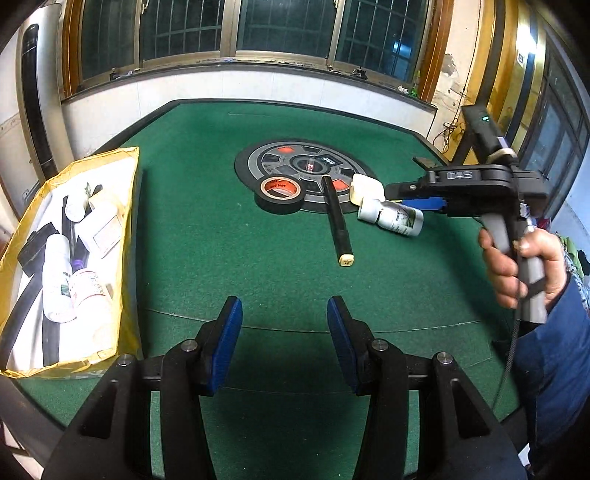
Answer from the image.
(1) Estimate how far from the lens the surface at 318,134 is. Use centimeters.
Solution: 44.4 centimeters
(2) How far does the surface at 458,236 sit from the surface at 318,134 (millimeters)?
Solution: 339 millimeters
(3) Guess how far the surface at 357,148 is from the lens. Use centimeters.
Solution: 42.4 centimeters
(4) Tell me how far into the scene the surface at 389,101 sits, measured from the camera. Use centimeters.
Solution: 108.2 centimeters
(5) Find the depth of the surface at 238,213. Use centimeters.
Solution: 24.1 centimeters
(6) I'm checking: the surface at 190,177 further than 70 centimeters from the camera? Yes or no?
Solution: no
